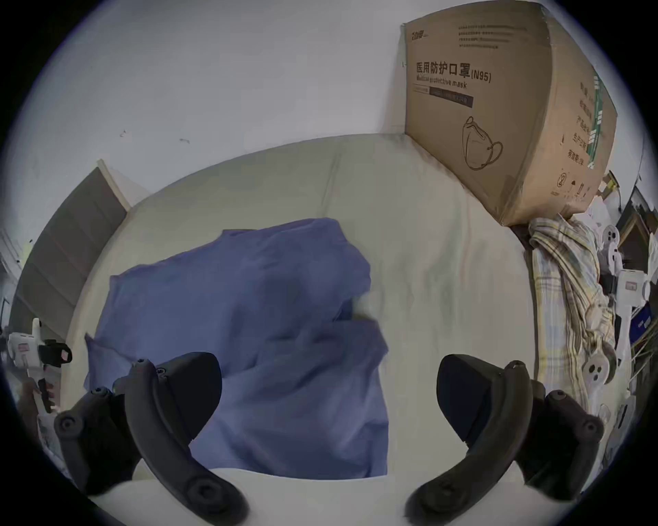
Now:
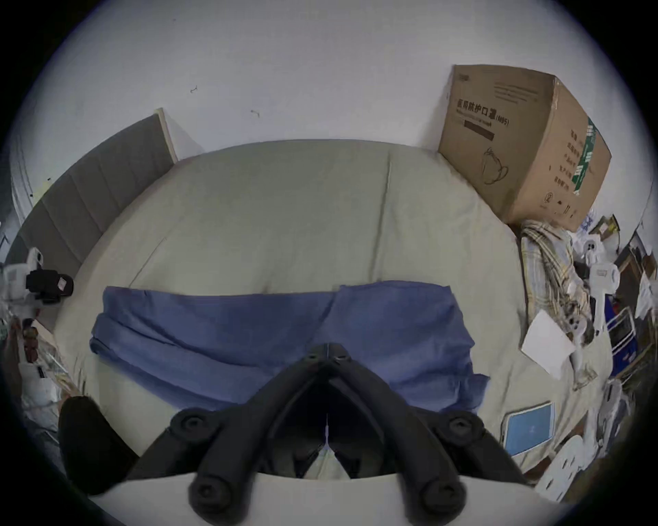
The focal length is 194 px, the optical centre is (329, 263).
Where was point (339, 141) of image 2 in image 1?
[279, 150]
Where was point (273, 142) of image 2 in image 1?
[211, 168]
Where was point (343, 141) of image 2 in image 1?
[285, 149]
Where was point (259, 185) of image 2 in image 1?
[176, 244]
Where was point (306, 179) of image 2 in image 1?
[221, 226]
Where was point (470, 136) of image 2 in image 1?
[440, 106]
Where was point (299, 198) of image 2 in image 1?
[206, 261]
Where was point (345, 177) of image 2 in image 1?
[268, 210]
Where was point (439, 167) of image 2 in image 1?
[407, 155]
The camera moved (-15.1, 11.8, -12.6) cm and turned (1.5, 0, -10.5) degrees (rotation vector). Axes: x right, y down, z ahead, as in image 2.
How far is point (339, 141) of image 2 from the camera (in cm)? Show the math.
Match in image 1: (279, 150)
Lens distortion: too large to triangulate
Depth ≈ 76.3 cm
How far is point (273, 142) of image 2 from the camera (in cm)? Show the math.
Match in image 1: (211, 168)
Lens distortion: too large to triangulate
Depth ≈ 80.4 cm
